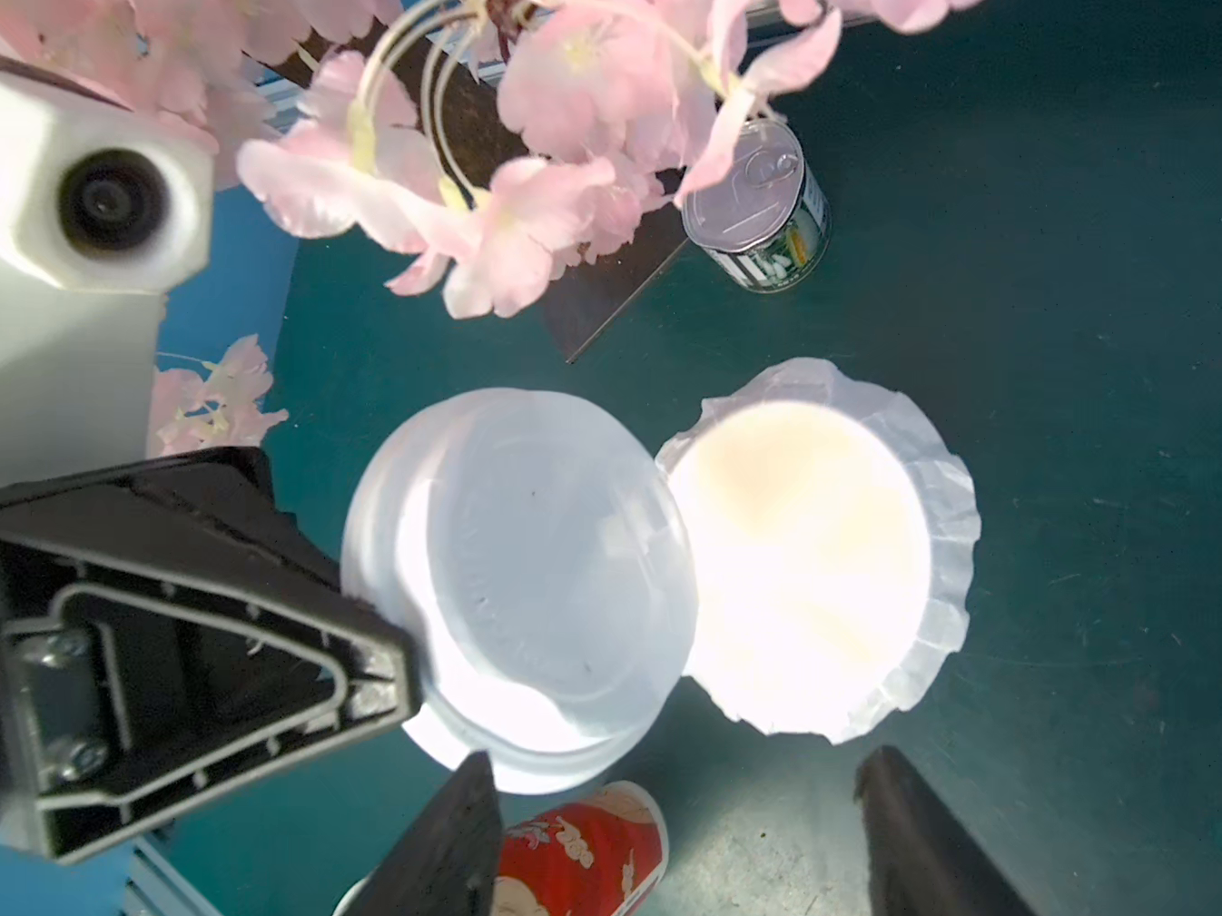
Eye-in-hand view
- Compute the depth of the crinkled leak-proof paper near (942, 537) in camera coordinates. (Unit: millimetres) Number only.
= 175
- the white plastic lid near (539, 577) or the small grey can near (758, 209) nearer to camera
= white plastic lid
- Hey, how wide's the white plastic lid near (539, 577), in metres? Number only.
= 0.066
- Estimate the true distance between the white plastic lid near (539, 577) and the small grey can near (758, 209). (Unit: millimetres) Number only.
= 280
